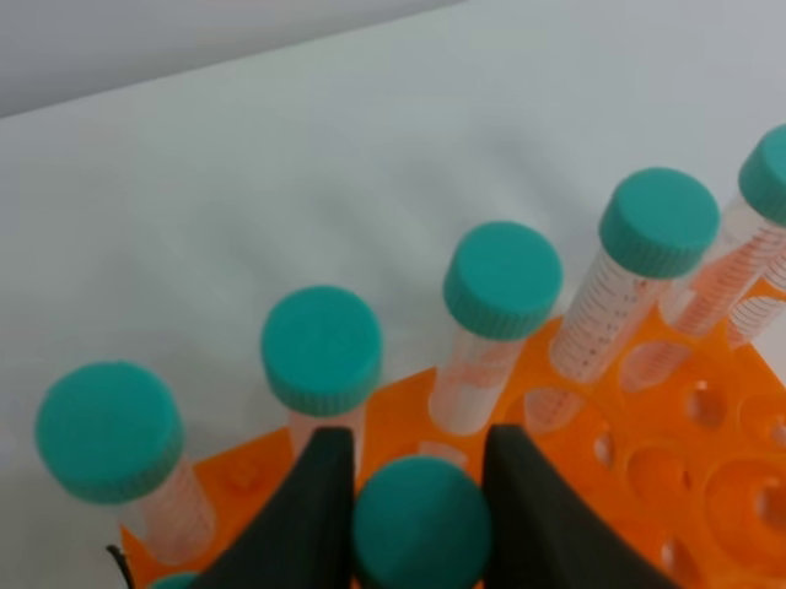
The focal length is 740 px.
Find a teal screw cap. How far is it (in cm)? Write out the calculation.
Position in the image: (107, 423)
Endpoints: (77, 369), (141, 496)
Apparent size = √((141 - 77)² + (496 - 369)²) = 142 px
Actual size ≈ 1.8 cm
Distance = focal length × actual size / apparent size = 740 × 1.8 / 142 = 9.4 cm
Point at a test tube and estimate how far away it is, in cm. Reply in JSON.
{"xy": [504, 281], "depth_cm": 11.0}
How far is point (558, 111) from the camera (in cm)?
27.0
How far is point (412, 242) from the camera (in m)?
0.226
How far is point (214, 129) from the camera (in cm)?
24.9
